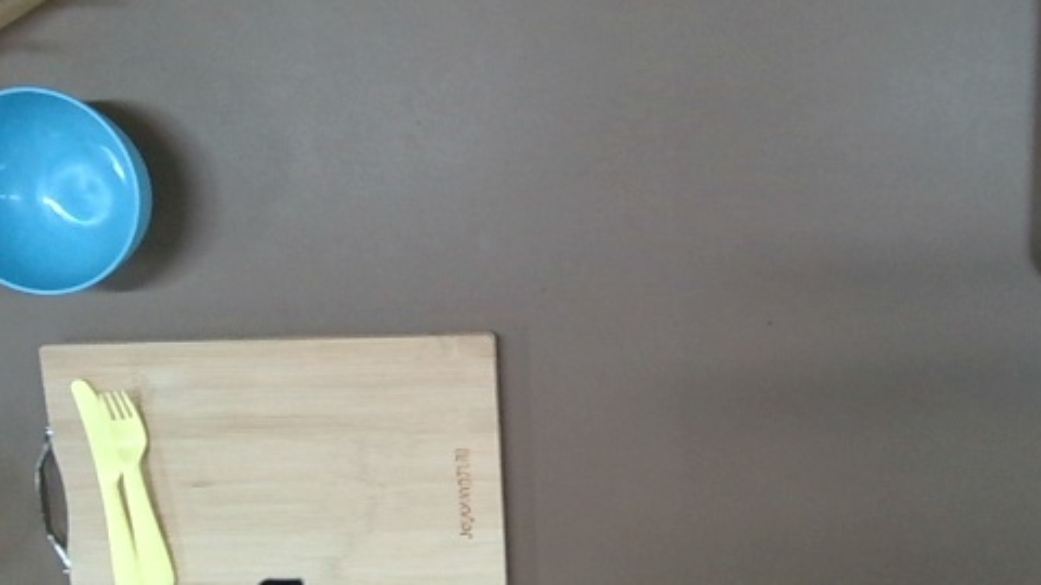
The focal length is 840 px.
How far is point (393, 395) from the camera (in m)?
0.608
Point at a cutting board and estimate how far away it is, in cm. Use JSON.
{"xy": [332, 464], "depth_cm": 61.5}
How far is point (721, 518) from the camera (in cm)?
63.9
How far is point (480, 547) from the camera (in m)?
0.627
